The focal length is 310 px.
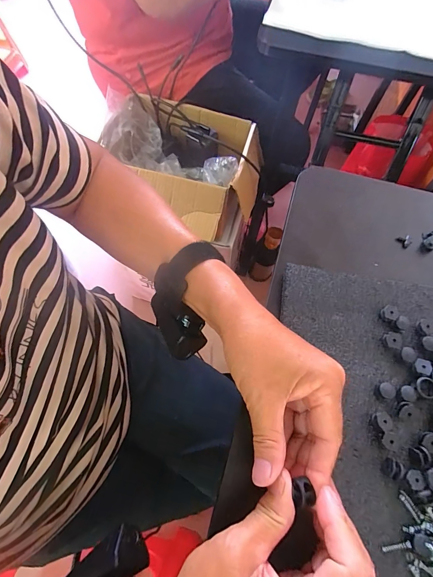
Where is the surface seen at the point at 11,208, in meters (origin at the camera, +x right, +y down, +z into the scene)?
(-0.135, -0.052, 0.200)

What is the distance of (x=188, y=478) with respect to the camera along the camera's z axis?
1.300ft

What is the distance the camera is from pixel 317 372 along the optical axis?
0.20 metres

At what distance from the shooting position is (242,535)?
0.573 ft

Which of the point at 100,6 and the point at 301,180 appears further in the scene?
the point at 100,6

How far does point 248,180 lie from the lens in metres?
0.61

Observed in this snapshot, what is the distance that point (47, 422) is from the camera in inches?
9.65

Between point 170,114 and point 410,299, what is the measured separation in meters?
0.59

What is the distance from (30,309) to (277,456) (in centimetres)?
20.8

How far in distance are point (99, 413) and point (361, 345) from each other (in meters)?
0.26

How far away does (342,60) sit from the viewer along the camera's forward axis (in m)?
0.49

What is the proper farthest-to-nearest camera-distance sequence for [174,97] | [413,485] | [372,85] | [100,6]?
[372,85], [174,97], [100,6], [413,485]

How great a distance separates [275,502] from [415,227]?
1.030 feet

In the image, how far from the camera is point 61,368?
260 mm

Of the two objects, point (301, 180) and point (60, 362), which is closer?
point (60, 362)

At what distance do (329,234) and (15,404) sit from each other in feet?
1.11

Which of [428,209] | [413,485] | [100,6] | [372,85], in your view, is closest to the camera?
[413,485]

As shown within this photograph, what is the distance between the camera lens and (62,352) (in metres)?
0.26

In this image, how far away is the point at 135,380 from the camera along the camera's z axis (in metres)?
0.39

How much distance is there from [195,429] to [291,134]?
741 millimetres

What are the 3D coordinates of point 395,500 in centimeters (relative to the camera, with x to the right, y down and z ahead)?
(13.3, 15.8, 22.8)

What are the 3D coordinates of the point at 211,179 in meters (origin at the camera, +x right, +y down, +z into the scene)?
(-0.009, -0.205, 0.592)

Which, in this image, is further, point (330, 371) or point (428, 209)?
point (428, 209)
